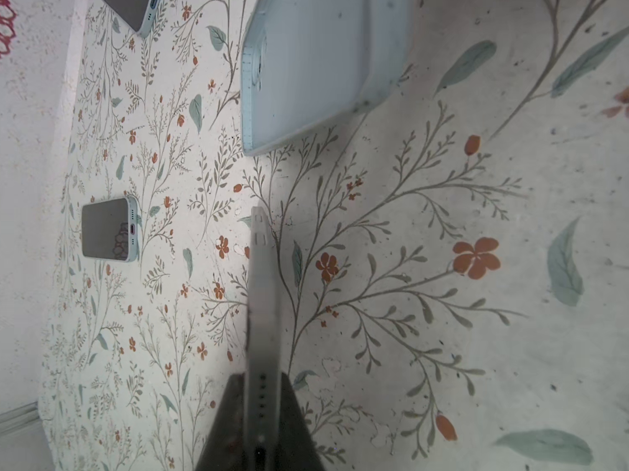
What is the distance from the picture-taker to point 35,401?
1.824ft

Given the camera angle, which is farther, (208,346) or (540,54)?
(208,346)

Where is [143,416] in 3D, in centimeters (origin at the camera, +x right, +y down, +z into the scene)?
(-19.6, 19.6, 29.4)

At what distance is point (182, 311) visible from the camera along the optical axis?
0.255 m

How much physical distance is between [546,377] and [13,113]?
68.2 cm

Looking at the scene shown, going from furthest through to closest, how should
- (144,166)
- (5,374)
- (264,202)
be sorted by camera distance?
1. (5,374)
2. (144,166)
3. (264,202)

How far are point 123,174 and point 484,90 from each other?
358 mm

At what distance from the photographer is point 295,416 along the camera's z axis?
0.072m

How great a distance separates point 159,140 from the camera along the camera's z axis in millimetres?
274

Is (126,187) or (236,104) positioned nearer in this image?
(236,104)

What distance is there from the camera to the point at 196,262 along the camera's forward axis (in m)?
0.245

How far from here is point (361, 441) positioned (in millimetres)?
172

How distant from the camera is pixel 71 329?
1.350 feet

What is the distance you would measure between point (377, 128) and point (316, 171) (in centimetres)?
4.2

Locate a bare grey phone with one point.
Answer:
(262, 305)

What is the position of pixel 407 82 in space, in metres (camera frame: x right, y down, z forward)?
(0.047, -0.076, 0.158)

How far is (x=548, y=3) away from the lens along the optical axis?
0.437 feet

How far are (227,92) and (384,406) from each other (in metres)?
0.234
